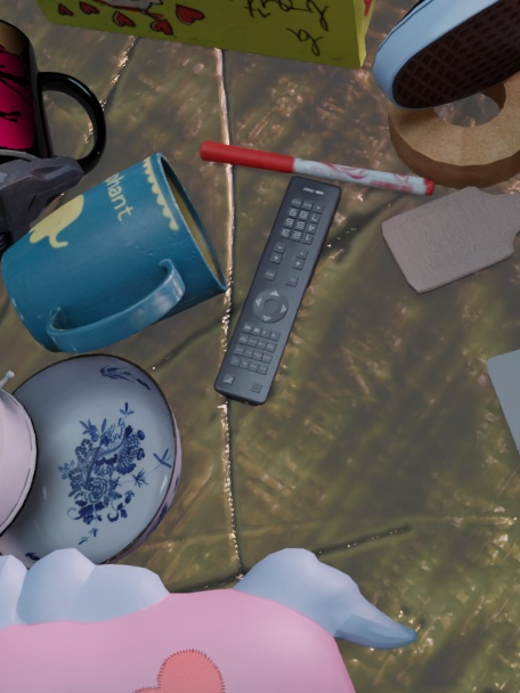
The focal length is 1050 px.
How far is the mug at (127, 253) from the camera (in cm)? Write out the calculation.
Endpoints: (15, 310), (199, 218)
True size ~ 11.1 cm
Size in pixels = sqrt((199 - 15)**2 + (310 - 218)**2) = 206 px
Depth = focal length * true size / size in pixels = 1050 * 11.1 / 206 = 56.6 cm
